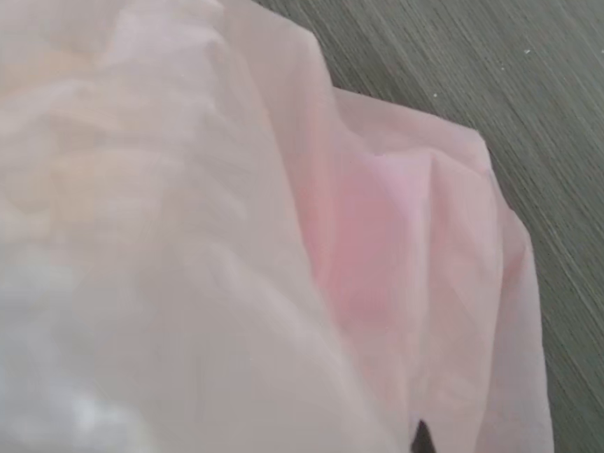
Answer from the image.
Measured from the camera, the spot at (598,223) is 22.6 cm away.
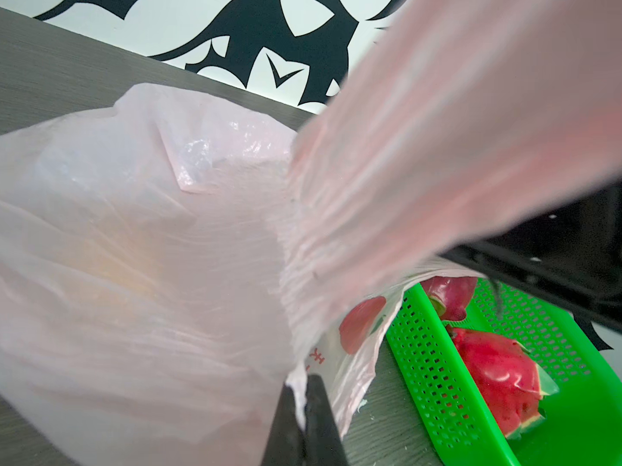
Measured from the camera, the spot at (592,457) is 29.3 cm away.
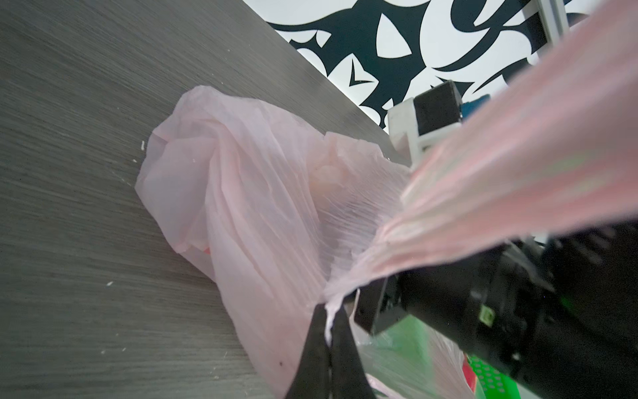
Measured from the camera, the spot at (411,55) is 56.6 cm away.
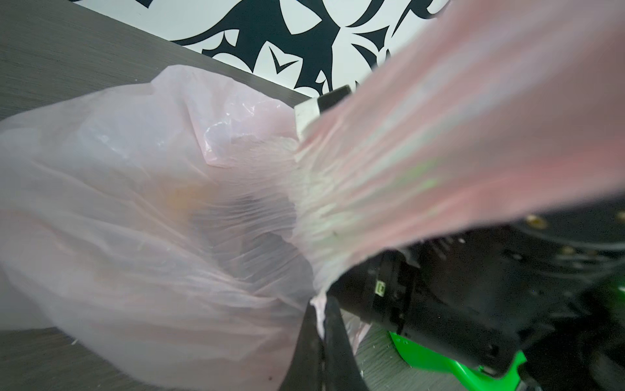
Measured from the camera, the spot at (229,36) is 49.9 cm away.
